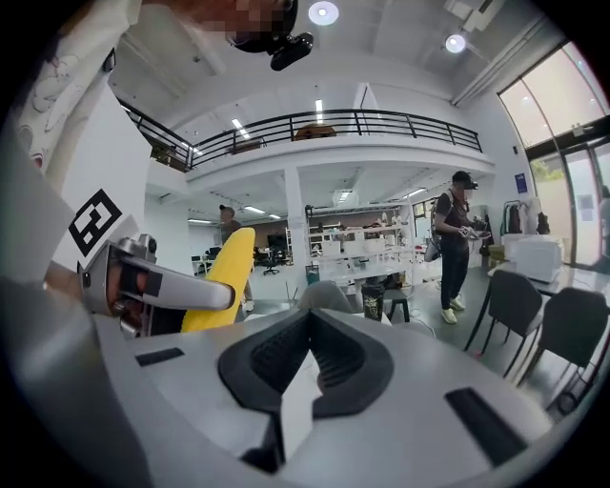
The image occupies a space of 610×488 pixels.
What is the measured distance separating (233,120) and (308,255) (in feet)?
18.67

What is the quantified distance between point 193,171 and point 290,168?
88.73 inches

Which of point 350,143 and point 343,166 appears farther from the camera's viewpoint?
point 343,166

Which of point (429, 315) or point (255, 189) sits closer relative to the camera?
point (429, 315)

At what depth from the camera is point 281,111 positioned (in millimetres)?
4054

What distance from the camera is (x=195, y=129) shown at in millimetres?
3896

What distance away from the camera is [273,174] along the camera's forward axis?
101.46 inches

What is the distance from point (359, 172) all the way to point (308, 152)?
143.6 centimetres

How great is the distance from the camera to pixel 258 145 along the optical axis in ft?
8.63

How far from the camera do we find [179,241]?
3530mm

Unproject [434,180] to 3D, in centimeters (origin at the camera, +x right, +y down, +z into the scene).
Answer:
(390.4, -189.7, 345.4)

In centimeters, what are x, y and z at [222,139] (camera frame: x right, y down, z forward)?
(-209.9, -248.5, 277.6)

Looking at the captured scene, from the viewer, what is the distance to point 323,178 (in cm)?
356.1

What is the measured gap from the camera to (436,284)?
7.027 feet

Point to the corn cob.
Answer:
(221, 277)

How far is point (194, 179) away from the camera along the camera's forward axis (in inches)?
101.04

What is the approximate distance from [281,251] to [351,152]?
5016 mm

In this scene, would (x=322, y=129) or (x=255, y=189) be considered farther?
(x=255, y=189)
